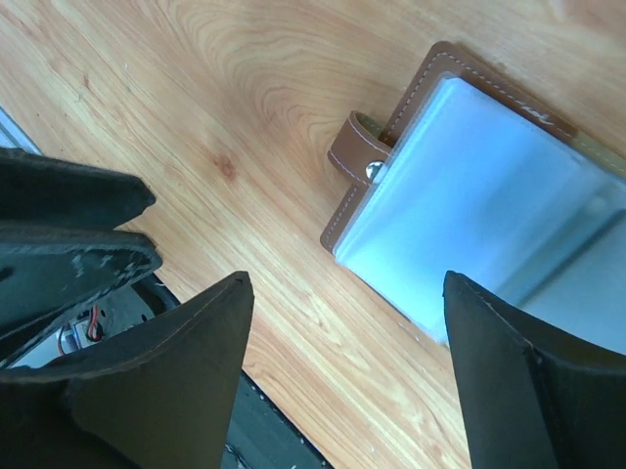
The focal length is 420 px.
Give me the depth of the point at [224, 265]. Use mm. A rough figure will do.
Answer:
262
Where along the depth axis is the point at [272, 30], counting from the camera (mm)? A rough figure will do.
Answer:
193
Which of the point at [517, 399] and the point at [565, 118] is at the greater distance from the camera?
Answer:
point at [565, 118]
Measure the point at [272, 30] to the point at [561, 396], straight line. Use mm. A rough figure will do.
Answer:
186
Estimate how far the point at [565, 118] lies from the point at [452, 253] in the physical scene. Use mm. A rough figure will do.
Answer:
61
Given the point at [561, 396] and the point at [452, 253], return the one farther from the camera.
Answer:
point at [452, 253]
